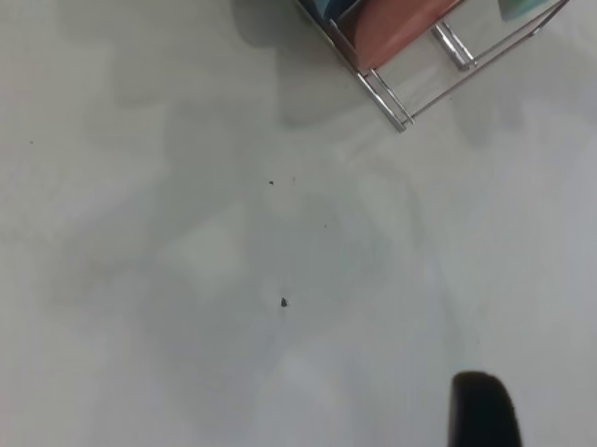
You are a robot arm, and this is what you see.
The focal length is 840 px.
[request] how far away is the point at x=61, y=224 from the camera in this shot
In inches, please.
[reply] 15.0
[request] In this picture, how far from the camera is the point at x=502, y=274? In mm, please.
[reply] 526
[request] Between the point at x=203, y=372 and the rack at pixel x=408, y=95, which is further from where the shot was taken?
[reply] rack at pixel x=408, y=95
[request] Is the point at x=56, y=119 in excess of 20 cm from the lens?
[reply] Yep
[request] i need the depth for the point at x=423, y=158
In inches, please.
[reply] 20.5
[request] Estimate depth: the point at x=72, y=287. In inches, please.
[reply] 14.7
